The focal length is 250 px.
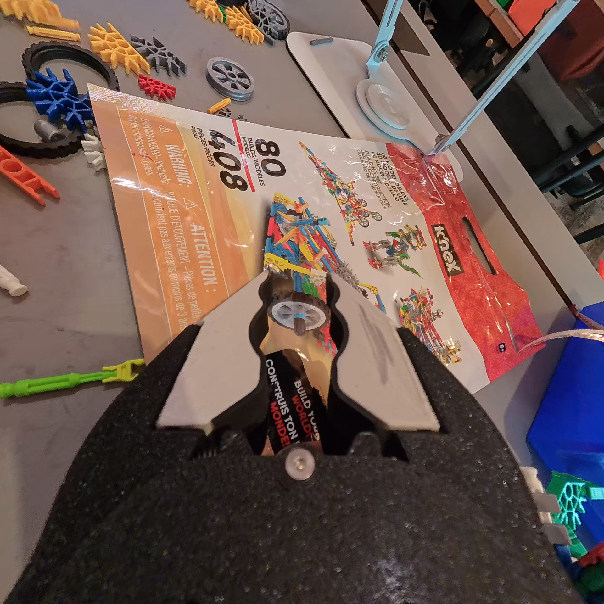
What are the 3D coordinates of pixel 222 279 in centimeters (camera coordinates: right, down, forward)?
(-4.4, -1.2, 14.0)

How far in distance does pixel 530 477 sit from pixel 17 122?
0.334 metres

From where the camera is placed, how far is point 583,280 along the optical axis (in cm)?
38.6

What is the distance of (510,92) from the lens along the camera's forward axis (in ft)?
3.318

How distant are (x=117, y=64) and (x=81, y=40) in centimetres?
2.4

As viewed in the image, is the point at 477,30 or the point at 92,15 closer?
the point at 92,15

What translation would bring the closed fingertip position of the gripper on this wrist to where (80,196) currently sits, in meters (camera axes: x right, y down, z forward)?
(-0.121, -0.042, -0.015)

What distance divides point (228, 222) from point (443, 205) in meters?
0.238

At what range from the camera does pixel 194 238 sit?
0.139m

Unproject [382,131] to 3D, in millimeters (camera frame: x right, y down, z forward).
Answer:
(90, -191, 283)

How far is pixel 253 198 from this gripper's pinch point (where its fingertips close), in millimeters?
73

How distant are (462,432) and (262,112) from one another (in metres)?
0.261

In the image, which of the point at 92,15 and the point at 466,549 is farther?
the point at 92,15

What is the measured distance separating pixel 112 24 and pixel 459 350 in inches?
14.36

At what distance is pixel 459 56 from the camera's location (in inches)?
65.37

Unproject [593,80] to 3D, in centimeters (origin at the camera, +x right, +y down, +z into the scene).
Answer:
(137.5, -104.4, 119.6)

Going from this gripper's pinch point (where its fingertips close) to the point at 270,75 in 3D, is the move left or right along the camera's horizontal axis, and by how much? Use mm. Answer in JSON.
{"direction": "left", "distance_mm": 30}

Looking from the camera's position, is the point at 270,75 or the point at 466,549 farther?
the point at 270,75

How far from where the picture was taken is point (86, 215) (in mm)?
135

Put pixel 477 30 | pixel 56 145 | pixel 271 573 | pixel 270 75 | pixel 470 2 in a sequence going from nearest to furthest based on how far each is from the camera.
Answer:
pixel 271 573 → pixel 56 145 → pixel 270 75 → pixel 470 2 → pixel 477 30

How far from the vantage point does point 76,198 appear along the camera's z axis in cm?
13.6

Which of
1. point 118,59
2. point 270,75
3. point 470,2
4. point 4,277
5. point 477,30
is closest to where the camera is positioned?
point 4,277

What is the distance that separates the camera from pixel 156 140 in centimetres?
15.1

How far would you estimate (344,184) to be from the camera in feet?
0.742

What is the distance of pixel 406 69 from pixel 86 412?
0.538 m

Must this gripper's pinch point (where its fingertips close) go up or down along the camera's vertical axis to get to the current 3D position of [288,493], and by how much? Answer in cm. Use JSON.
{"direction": "down", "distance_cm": 5.1}

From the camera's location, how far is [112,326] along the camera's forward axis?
124mm
